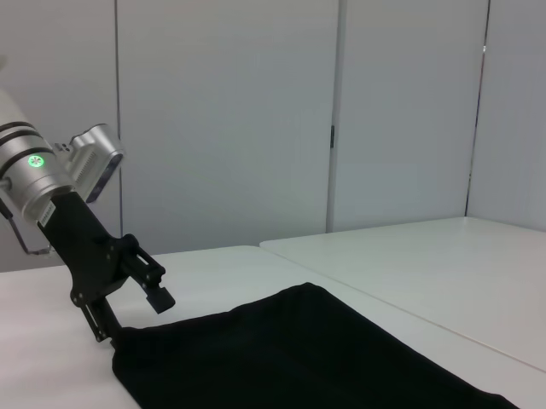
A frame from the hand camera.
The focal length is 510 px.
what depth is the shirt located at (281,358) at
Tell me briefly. 0.472 meters, roughly.
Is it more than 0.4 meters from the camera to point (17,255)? yes
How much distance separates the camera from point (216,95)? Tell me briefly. Looks like 0.893 meters.
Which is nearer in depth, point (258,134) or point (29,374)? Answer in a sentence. Point (29,374) sits closer.
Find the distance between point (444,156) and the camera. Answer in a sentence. I'd say 1.164 meters.
